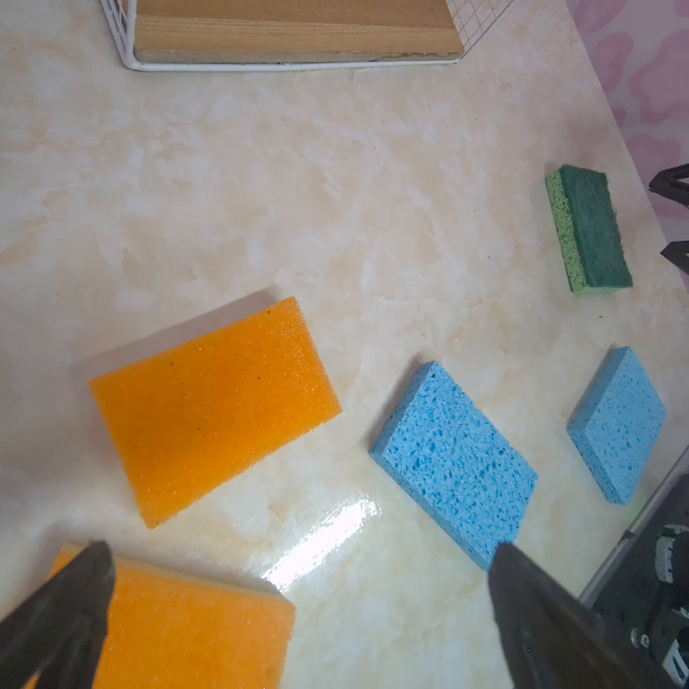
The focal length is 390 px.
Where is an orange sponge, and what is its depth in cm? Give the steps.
Position in the image: (203, 407)
Edge pixels: (118, 455), (324, 370)
Apparent size = √((324 - 118)² + (455 - 370)²) = 223 px
Actual size ≈ 11.2 cm
Depth = focal length × actual size / apparent size = 390 × 11.2 / 223 = 19.6 cm
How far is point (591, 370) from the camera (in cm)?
36.4
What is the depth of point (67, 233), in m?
0.20
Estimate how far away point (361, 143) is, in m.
0.29
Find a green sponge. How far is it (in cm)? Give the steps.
Position in the image: (589, 240)
Edge pixels: (571, 166), (603, 292)
Apparent size = √((603 - 571)² + (292 - 166)²) = 130 px
Actual size ≈ 12.0 cm
Depth = focal length × actual size / apparent size = 390 × 12.0 / 130 = 36.0 cm
